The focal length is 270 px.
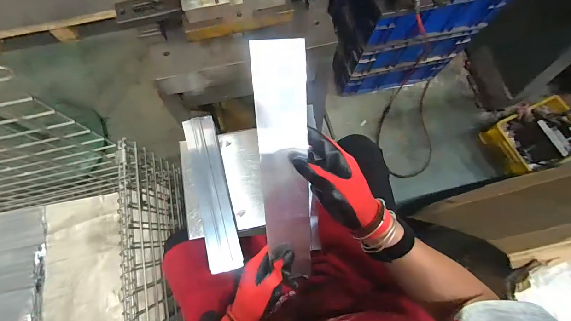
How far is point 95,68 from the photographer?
48.00 inches

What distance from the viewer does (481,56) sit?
1253 millimetres

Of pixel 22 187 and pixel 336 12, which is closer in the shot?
pixel 22 187

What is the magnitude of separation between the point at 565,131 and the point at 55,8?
215.7 cm

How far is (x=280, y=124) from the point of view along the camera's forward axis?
0.331 meters

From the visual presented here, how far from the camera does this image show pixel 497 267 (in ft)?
1.633

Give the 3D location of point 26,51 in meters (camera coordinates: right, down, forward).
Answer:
(-1.119, -0.473, 1.182)

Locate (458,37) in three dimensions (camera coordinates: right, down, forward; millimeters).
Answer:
(646, -459, 1019)

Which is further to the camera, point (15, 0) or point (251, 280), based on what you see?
point (15, 0)

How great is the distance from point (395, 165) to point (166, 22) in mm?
1035

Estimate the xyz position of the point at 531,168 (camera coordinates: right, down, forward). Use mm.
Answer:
(961, 31, 1068)

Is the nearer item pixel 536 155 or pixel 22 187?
pixel 22 187

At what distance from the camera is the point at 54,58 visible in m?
1.214

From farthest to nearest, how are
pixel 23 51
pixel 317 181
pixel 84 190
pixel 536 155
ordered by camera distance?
pixel 23 51
pixel 536 155
pixel 84 190
pixel 317 181

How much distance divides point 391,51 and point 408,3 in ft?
0.898

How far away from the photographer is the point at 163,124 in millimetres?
1278

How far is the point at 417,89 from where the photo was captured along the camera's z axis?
1267mm

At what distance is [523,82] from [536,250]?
92.9cm

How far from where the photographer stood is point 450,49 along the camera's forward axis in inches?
43.95

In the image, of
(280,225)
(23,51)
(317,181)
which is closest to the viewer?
(317,181)

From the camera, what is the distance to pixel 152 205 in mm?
788

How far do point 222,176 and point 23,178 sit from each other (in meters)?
0.603

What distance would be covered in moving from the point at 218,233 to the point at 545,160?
1226 mm
